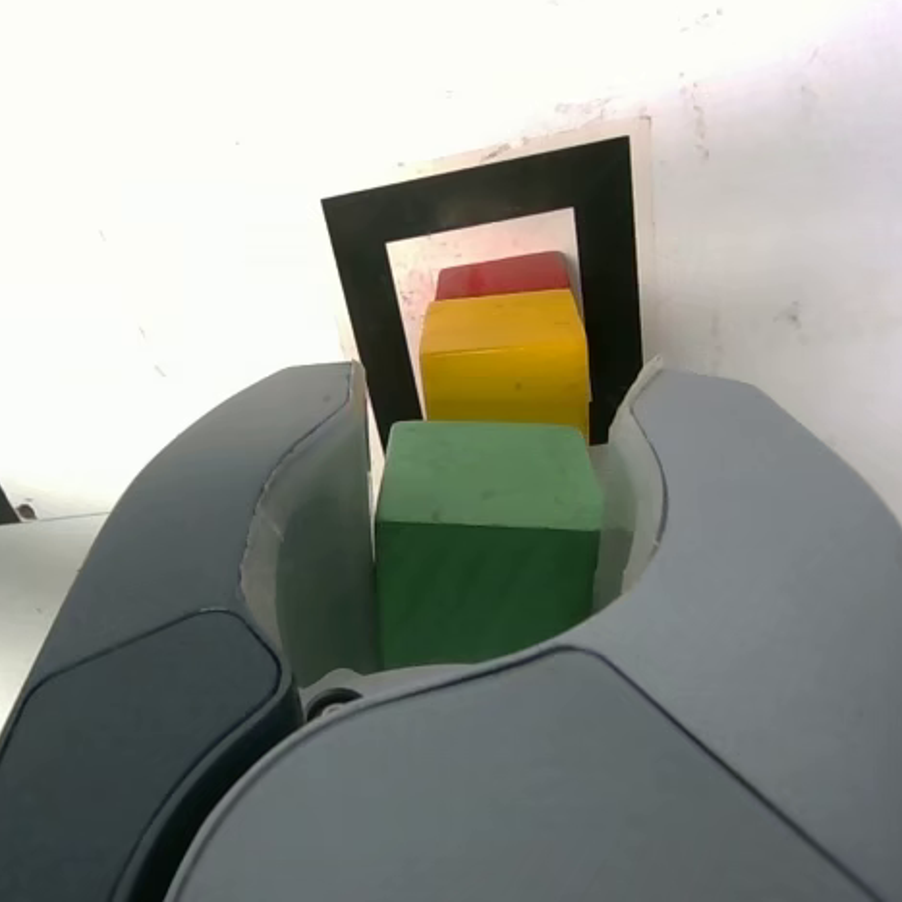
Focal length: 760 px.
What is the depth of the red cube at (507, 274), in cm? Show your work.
Physical span: about 4.1 cm
Edges: (439, 281), (570, 269)
Span in the image = sqrt((570 - 439)^2 + (281 - 269)^2) = 132 px
Depth = focal length * physical span / span in the image = 760 * 4.1 / 132 = 23.6 cm
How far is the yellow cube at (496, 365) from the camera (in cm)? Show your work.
Physical span: about 4.0 cm
Edges: (422, 365), (588, 365)
Span in the image = 588 - 422 = 166 px
Depth = focal length * physical span / span in the image = 760 * 4.0 / 166 = 18.3 cm
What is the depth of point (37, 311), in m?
0.28
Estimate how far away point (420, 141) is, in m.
0.23
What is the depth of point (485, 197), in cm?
23.9
